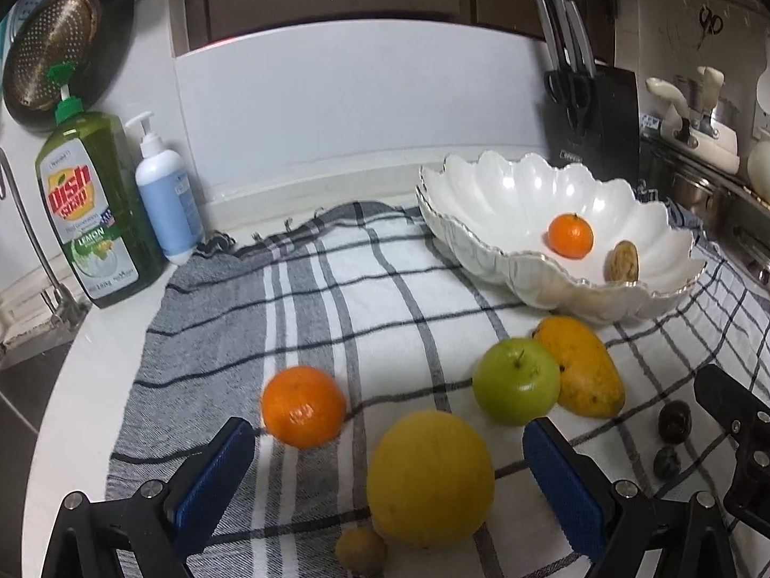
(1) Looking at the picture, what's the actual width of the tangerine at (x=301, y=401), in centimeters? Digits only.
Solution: 4.4
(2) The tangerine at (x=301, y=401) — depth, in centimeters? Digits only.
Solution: 15.5
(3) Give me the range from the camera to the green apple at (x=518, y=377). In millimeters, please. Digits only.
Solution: 152
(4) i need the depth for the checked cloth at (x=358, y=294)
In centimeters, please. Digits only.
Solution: 26.7
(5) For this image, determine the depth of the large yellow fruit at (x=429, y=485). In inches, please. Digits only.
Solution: 4.2
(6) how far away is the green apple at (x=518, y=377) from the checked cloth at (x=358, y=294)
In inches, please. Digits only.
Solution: 6.1
